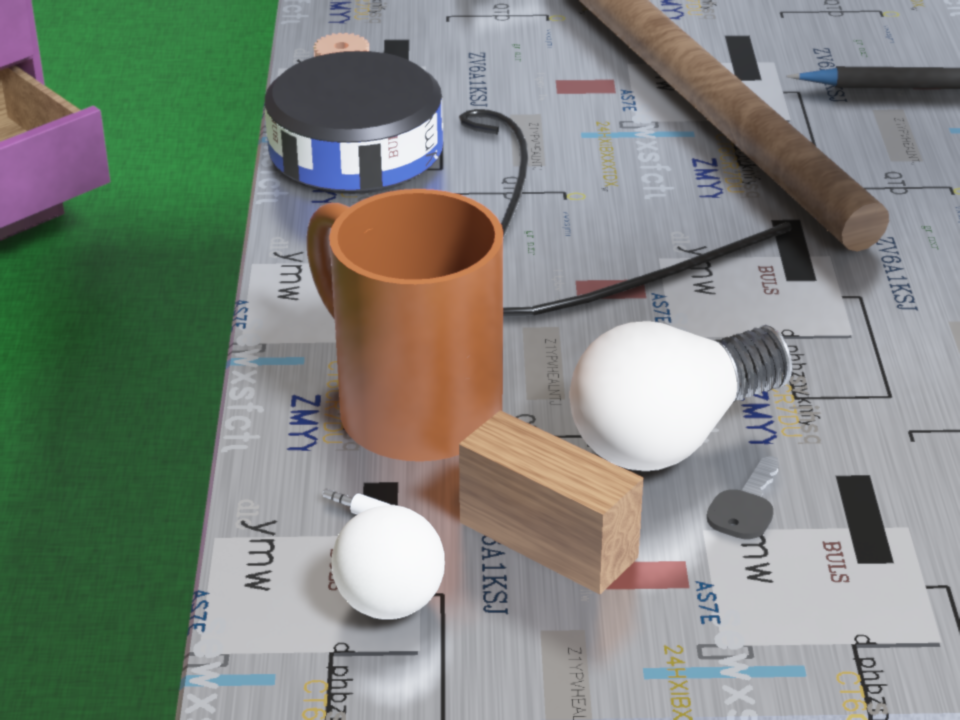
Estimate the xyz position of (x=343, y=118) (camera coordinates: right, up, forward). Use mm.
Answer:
(-64, 113, 910)

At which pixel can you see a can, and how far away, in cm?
(354,121), 90.8 cm

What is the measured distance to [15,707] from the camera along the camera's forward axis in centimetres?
151.6

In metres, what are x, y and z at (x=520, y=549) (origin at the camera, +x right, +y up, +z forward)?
(0.015, -0.070, 0.721)

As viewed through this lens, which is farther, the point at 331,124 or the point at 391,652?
the point at 331,124

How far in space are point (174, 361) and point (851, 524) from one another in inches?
48.03

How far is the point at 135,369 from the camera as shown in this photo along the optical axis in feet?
6.114

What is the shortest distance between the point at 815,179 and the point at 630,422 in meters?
0.217

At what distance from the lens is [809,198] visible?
88.9 centimetres

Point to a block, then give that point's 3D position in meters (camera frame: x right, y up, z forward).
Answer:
(550, 501), at (0.025, -0.050, 0.696)

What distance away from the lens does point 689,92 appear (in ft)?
3.188

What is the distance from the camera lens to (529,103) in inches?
39.04

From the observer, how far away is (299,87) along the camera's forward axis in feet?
3.065

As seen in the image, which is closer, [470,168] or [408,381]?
[408,381]

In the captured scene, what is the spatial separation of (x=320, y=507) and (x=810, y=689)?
0.198 meters

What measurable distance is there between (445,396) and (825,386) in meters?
0.164

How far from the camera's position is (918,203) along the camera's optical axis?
0.914 meters

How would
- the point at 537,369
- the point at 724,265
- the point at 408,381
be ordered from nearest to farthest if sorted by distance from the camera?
the point at 408,381 < the point at 537,369 < the point at 724,265

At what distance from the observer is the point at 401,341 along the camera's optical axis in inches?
28.77
